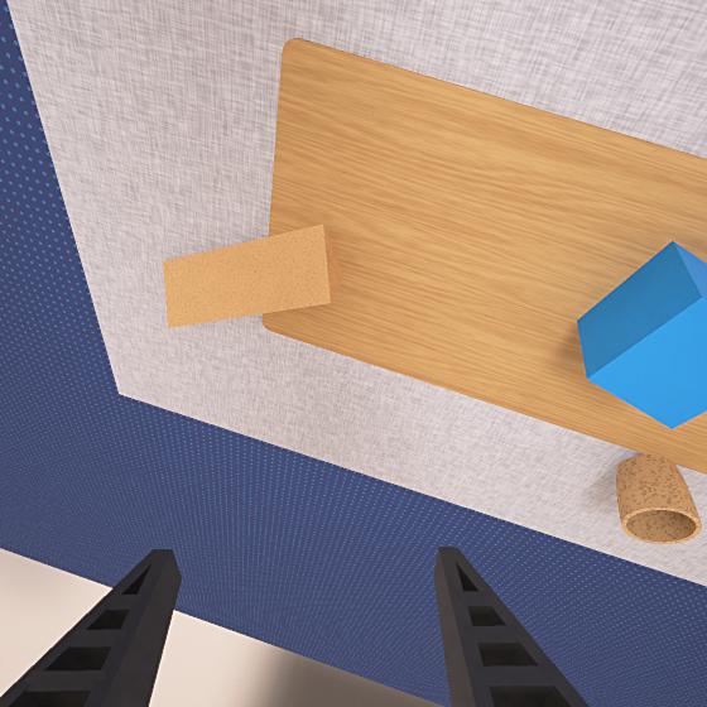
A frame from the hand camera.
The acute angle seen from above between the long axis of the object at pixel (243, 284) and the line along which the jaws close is 20°.
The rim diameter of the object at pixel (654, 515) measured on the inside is 0.048 m.
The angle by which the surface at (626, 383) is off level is 0°.
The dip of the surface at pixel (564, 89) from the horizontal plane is 0°.
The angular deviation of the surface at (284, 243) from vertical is 50°.
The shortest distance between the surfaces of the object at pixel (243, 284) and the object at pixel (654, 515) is 0.294 m.
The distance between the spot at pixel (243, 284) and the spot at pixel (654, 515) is 0.404 m.
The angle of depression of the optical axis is 46°.
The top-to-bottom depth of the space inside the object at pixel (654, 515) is 0.052 m.
